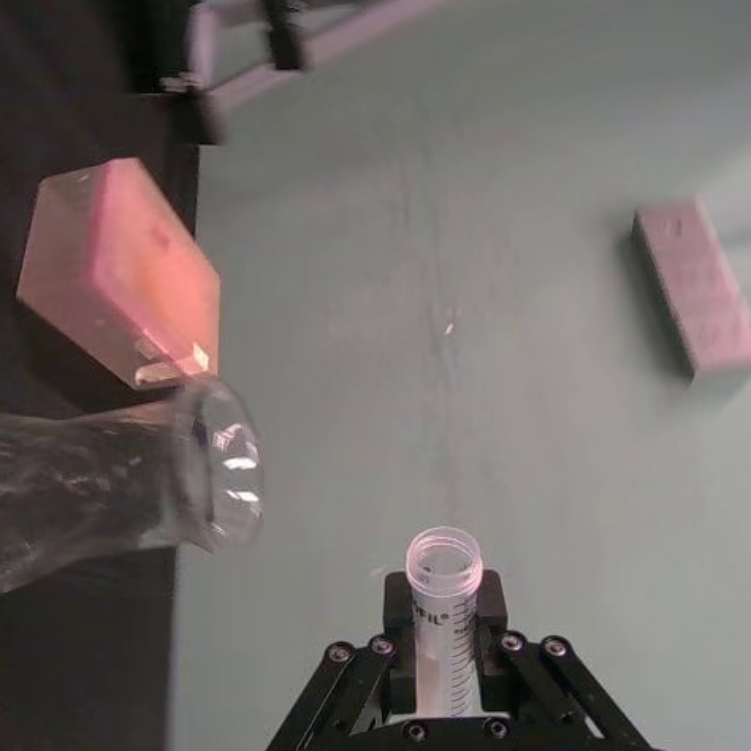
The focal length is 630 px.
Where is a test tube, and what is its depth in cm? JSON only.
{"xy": [444, 617], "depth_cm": 14.4}
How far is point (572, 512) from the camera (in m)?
0.74
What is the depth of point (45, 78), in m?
0.36
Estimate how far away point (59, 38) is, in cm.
38.5
